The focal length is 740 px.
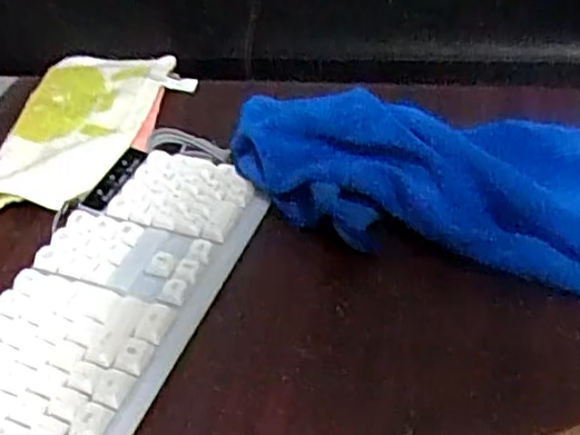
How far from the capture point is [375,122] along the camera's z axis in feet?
1.64

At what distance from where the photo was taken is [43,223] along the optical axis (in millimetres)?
564

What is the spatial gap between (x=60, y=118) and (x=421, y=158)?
1.154 ft

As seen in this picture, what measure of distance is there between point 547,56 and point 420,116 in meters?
0.99

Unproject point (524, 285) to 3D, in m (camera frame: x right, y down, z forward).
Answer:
(0.145, 0.042, 0.455)

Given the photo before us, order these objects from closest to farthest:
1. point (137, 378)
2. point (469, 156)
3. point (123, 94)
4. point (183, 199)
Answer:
point (137, 378)
point (469, 156)
point (183, 199)
point (123, 94)

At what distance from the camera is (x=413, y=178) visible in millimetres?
489

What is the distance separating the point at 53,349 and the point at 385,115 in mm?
259

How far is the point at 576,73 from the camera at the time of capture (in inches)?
57.14

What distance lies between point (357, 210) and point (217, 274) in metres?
0.10

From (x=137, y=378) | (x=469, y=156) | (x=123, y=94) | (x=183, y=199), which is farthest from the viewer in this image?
(x=123, y=94)

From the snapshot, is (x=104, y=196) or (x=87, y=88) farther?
(x=87, y=88)

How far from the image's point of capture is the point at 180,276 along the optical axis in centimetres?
48.0

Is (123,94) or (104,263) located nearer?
(104,263)

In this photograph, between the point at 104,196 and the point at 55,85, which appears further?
the point at 55,85

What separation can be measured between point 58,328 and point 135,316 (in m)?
0.05

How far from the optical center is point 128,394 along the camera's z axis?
1.384 feet

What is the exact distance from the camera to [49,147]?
635 mm

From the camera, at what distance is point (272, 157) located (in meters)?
0.52

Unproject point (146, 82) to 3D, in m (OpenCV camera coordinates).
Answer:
(-0.135, -0.127, 0.698)

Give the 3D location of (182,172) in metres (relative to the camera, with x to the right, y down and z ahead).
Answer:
(-0.081, -0.033, 0.555)

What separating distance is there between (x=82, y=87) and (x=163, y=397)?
0.38 m

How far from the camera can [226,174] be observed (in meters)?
0.56
